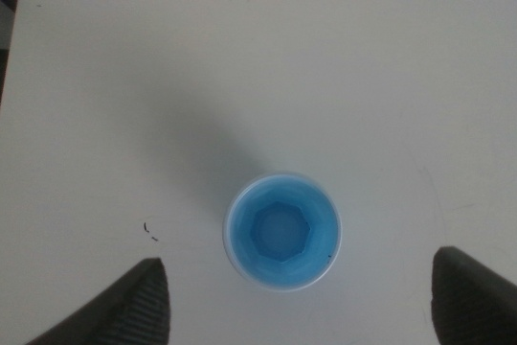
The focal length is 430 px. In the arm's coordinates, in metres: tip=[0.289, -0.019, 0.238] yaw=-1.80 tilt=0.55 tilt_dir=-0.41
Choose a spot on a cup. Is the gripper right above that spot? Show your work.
Cup: at (281, 231)
Going straight down, the gripper lands at: (269, 264)
Error right in the image ≈ 0.011 m
Error up in the image ≈ 0.024 m
Image right, in the arm's axes = (cos(yaw), sin(yaw)) = (cos(-1.80), sin(-1.80)) = (-0.227, -0.974)
Image up, in the arm's axes = (-sin(yaw), cos(yaw)) = (0.974, -0.227)
Move = error right * image right + error up * image up = 0.011 * (-0.227, -0.974) + 0.024 * (0.974, -0.227) = (0.021, -0.016) m
New position = tip + move = (0.289, -0.019) + (0.021, -0.016) = (0.310, -0.035) m
Length of the move = sqrt(0.021^2 + (-0.016)^2) = 0.026 m
Lined up (within 0.02 m)? 0.026 >= 0.02, so no
